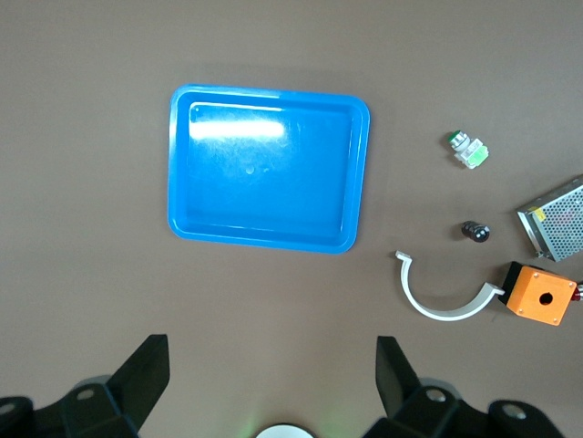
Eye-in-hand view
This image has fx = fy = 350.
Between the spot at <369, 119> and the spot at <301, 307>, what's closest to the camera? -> The spot at <369, 119>, by the look of it.
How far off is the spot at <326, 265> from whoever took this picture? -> Looks like 650mm.
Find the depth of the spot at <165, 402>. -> The spot at <165, 402> sits about 727mm away.
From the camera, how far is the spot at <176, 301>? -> Approximately 683mm.
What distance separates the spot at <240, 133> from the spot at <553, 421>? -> That's roughly 801mm.
